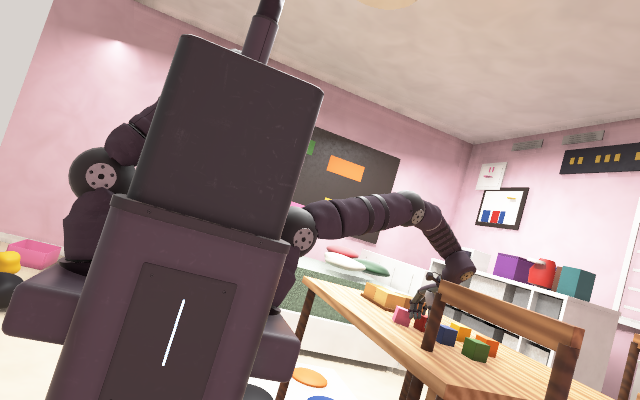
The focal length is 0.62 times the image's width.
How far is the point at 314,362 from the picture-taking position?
3.199 metres

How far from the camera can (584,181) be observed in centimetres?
388.6

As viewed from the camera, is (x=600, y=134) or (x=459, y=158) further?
(x=459, y=158)

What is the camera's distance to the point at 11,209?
4.006 metres

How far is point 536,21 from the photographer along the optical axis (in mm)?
2722

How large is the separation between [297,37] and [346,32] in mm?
616

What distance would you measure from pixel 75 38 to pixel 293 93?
4.580 metres

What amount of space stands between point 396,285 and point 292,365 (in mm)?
3392

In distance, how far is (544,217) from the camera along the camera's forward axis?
419.0cm

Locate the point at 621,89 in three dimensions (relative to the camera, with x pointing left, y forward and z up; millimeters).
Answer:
(-2424, 3222, 888)

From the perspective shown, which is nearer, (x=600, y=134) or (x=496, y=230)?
(x=600, y=134)

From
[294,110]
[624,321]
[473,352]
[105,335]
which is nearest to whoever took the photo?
[105,335]

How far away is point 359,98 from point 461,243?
2.317 m

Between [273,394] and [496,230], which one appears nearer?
[273,394]

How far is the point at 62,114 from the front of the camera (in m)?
4.123

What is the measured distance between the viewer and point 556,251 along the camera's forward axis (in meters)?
3.939

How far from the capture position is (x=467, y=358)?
1228 millimetres

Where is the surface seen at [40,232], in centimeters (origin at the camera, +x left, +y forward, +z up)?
(285.1, 408.7, -33.1)

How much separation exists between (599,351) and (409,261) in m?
2.783

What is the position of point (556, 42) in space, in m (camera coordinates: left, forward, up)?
(-1.700, 2.880, 1.132)

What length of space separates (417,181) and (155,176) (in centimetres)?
510.5

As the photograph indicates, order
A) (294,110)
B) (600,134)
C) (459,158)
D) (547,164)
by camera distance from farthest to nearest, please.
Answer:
(459,158) → (547,164) → (600,134) → (294,110)

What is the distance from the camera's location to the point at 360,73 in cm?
442.4
